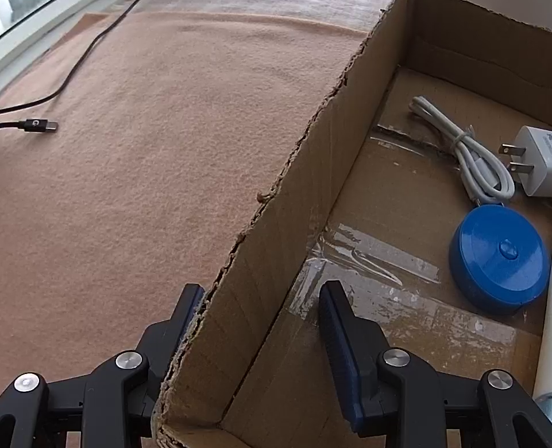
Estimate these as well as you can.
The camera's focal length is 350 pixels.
Which of pixel column 470, row 73 and pixel column 176, row 22 is at the greater distance from the camera? -> pixel column 176, row 22
Find the distance between pixel column 390, row 194 and the camera. A rough figure will do. -> approximately 0.16 m
what is distance of pixel column 248, row 297 to the camera
A rough figure will do. -> approximately 0.09 m
Work out how far pixel column 207, row 177 is from the camera's viewpoint. A rough figure will do. -> approximately 0.17 m
How far does pixel column 512, row 166 lie from the point of view of this shot? A rough figure will do. -> approximately 0.15 m
depth of pixel column 340, row 194
A rough figure will do. -> approximately 0.16 m
